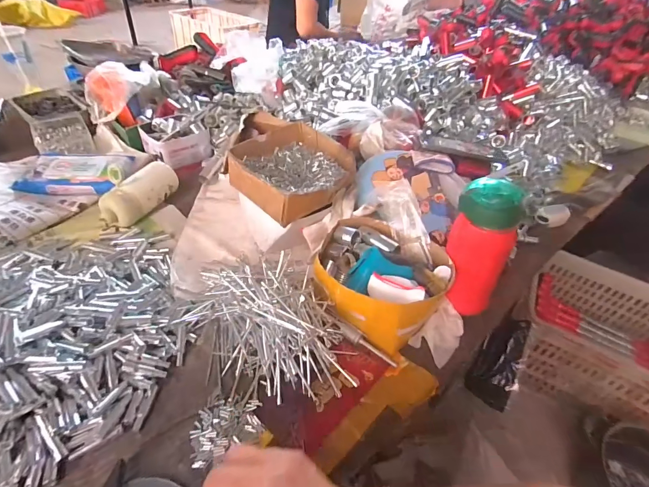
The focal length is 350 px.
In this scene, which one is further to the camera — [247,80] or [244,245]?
[247,80]

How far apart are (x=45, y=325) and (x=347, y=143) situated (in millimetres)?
572

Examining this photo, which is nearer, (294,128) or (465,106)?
(294,128)

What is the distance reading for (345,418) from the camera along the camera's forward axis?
413 millimetres

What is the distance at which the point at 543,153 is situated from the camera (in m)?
0.909

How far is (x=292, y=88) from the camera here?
2.782 ft

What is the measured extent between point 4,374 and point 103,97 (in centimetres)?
62.7

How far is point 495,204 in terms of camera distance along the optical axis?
41.8cm

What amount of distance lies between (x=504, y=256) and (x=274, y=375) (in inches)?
13.01

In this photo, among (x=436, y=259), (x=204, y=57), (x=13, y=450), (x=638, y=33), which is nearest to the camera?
(x=13, y=450)

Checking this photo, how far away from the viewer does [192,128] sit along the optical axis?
75.1cm

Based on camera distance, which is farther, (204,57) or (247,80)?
(204,57)

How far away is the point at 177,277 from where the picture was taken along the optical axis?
0.525 m

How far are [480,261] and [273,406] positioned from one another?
0.320 meters

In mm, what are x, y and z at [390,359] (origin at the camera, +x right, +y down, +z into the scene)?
(87, 152, 464)

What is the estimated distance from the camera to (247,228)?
66.3 cm

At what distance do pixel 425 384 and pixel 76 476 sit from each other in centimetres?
39.7

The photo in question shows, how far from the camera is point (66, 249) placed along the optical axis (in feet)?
1.905

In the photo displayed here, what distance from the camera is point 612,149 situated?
0.993 metres

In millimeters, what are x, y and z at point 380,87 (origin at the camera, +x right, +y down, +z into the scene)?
(125, -349, 774)

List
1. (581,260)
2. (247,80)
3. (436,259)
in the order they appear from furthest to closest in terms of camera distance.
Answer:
(581,260) → (247,80) → (436,259)

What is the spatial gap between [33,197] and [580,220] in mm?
1072

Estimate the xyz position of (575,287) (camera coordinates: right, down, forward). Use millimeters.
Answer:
(810, 141, 1138)
